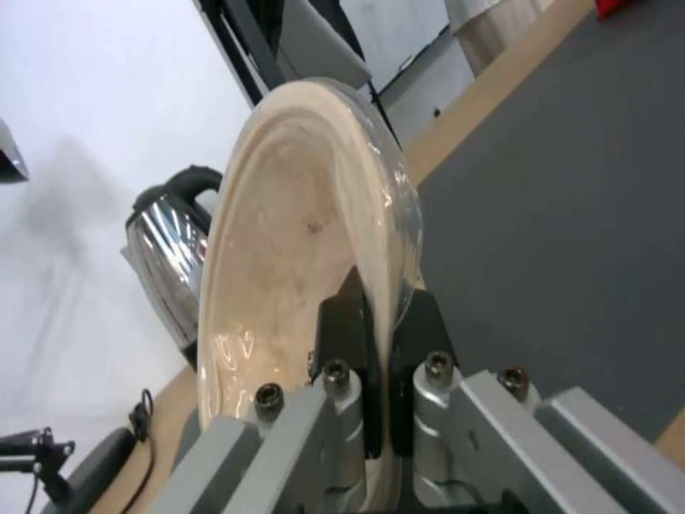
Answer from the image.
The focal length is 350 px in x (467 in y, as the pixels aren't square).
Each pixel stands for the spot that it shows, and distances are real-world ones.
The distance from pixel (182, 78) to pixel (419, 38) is 98 in.
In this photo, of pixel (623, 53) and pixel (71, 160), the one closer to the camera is pixel (623, 53).
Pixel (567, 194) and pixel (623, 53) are 8 in apart.
